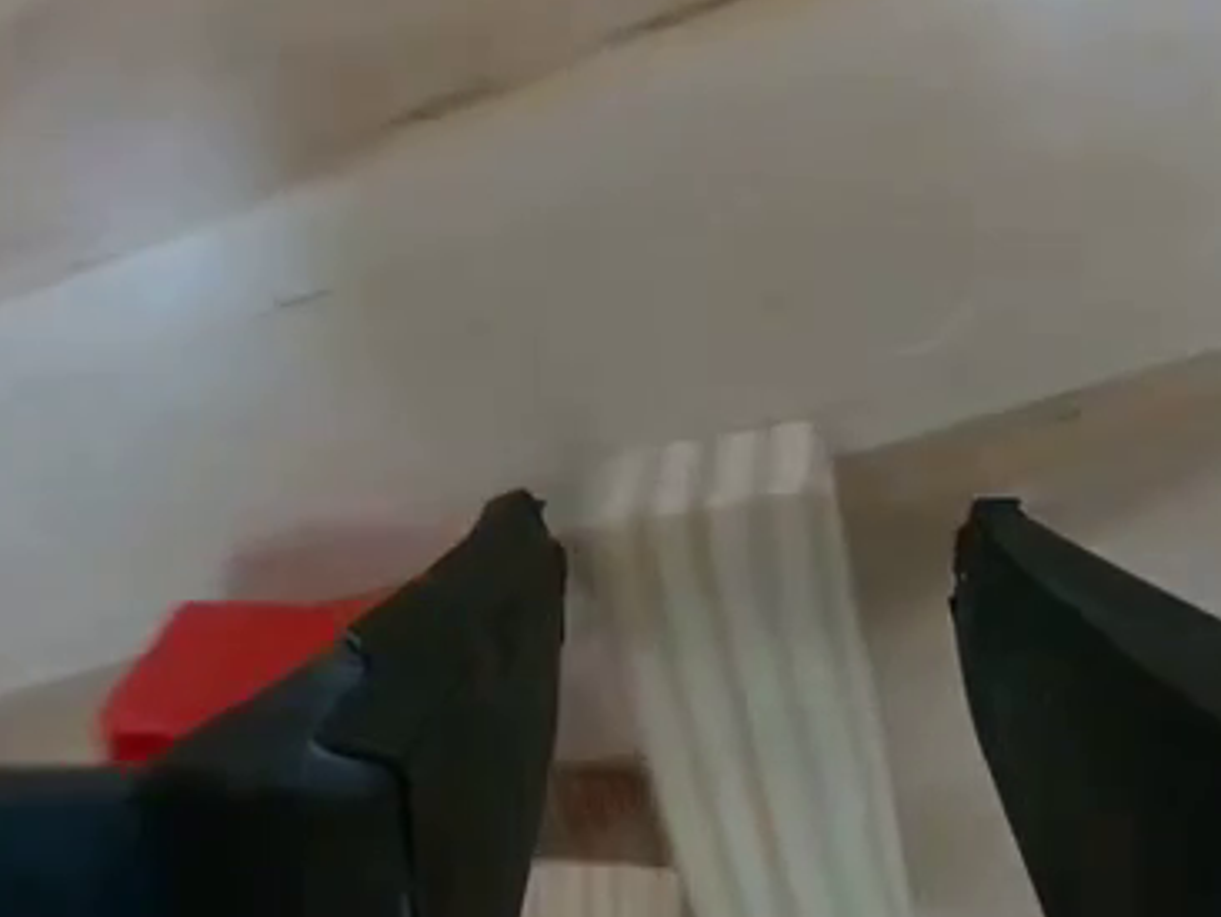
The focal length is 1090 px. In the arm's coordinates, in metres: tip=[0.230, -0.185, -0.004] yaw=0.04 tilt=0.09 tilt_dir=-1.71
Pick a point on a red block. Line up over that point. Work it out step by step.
Red block: at (235, 645)
Where the gripper would land: (763, 545)
Offset right in the picture ≈ -0.054 m
Offset up in the picture ≈ -0.010 m
Picture right, in the arm's axes = (cos(yaw), sin(yaw)) = (cos(0.04), sin(0.04)) = (0.999, 0.040)
Picture up, in the arm's axes = (-sin(yaw), cos(yaw)) = (-0.040, 0.999)
Move = offset right × picture right + offset up × picture up = -0.054 × (0.999, 0.040) + (-0.010) × (-0.040, 0.999) = (-0.054, -0.012) m
Target = tip + move = (0.230, -0.185) + (-0.054, -0.012) = (0.176, -0.197) m
Distance to move = √((-0.054)² + (-0.012)²) = 0.055 m
Already lined up (within 0.02 m)? 0.055 ≥ 0.02, so no
